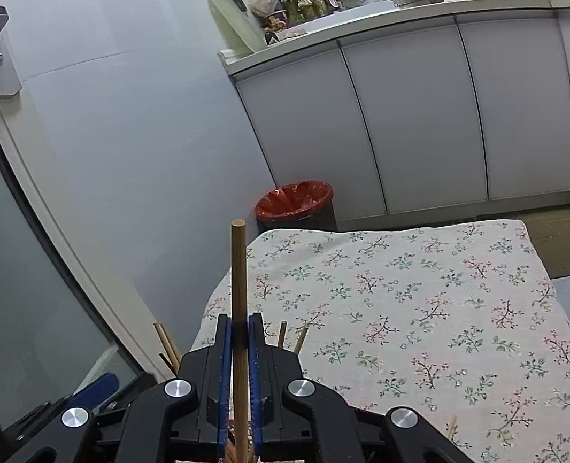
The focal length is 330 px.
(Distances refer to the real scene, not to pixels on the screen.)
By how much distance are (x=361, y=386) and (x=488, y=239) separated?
36.9 cm

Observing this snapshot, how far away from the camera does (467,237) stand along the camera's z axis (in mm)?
567

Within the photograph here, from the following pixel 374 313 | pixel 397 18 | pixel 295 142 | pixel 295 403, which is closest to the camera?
pixel 295 403

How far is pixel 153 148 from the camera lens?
713 mm

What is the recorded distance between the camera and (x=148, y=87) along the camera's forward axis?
2.340 ft

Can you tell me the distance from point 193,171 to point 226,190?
0.506 ft

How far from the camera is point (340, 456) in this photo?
2.09 inches

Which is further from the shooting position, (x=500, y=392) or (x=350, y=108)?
(x=350, y=108)

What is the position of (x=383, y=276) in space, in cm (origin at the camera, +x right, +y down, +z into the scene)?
(17.6, 7.8, 56.6)

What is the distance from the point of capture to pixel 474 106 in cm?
89.1

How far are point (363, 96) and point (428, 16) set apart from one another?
0.358 m

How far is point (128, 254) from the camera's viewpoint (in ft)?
2.018

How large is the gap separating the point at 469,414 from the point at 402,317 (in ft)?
0.640

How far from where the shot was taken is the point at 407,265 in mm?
566

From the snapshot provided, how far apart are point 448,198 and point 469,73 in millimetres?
447

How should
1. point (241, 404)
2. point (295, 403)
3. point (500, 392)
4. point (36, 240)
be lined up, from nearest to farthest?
1. point (295, 403)
2. point (241, 404)
3. point (500, 392)
4. point (36, 240)

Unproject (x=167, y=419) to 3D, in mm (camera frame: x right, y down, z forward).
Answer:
(-25, 42, 62)

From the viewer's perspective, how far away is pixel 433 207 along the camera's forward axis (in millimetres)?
1121

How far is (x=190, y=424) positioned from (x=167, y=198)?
0.732 m

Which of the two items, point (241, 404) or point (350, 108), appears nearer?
point (241, 404)

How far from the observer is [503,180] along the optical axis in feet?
3.212

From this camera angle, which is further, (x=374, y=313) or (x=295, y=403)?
(x=374, y=313)

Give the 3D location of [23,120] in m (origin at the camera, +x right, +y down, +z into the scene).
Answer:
(-0.332, -0.152, 0.309)
